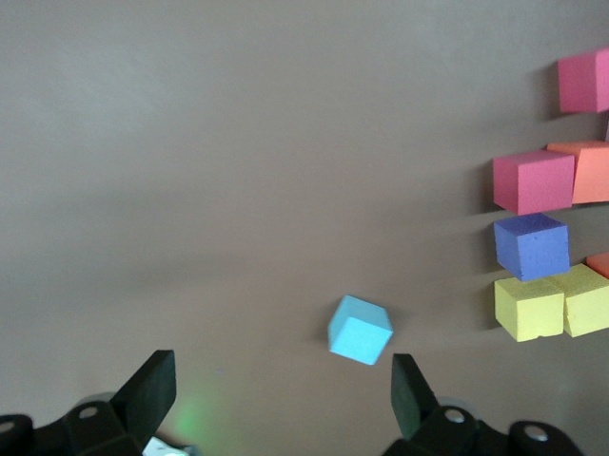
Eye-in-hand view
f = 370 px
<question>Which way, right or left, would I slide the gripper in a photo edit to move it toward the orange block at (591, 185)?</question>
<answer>Right.</answer>
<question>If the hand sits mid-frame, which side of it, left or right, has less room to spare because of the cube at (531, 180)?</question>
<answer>Right.</answer>
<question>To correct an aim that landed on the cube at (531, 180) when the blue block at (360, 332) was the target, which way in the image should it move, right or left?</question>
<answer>Left.</answer>
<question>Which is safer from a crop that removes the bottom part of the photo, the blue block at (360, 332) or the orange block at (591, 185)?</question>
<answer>The orange block.</answer>
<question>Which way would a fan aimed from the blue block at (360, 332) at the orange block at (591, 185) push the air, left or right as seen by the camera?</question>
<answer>Right.</answer>
